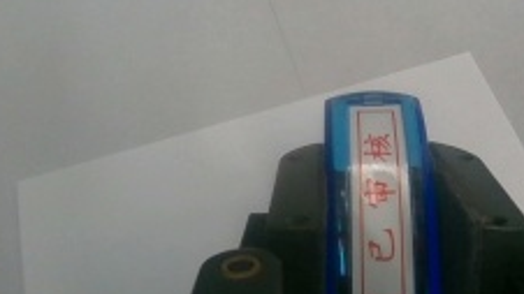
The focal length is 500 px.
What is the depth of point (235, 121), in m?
0.157
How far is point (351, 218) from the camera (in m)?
0.087
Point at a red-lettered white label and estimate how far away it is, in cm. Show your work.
Pixel: (376, 140)
Edges: (351, 209), (409, 207)
Size in the image = sqrt((409 - 351)**2 + (209 - 207)**2) = 58 px
Real size ~ 1.0 cm
Distance = focal length * real size / size in the image = 500 * 1.0 / 58 = 8.6 cm
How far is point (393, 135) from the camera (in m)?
0.093
